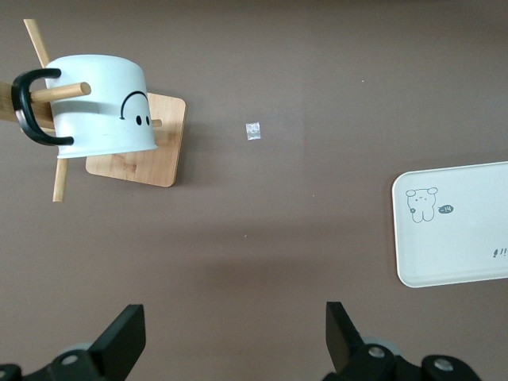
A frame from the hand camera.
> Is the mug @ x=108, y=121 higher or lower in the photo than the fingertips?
higher
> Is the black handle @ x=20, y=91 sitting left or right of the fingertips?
left
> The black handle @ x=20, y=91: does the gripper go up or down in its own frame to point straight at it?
up
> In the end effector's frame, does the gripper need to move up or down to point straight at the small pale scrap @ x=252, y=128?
up
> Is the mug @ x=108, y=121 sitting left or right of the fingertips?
left
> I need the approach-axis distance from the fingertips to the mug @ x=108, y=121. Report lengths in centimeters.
12.1 centimeters
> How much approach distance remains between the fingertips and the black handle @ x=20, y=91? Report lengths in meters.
0.085 meters
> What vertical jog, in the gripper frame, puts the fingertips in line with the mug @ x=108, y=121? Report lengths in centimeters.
up by 11.8 centimeters
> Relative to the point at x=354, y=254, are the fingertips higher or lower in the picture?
lower
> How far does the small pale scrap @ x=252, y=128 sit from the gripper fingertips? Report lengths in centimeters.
43.1 centimeters
